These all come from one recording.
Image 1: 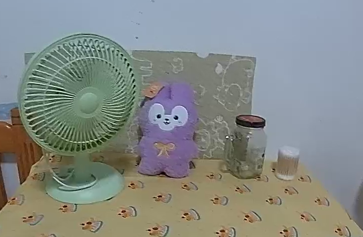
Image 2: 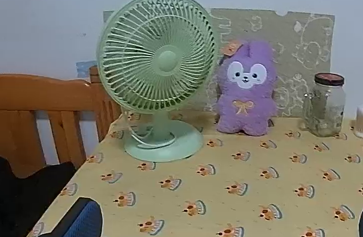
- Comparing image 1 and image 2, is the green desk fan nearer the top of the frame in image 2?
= yes
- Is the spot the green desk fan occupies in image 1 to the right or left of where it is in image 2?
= left
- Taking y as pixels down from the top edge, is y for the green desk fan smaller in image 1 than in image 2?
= no
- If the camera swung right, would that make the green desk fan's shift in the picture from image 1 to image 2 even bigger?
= no
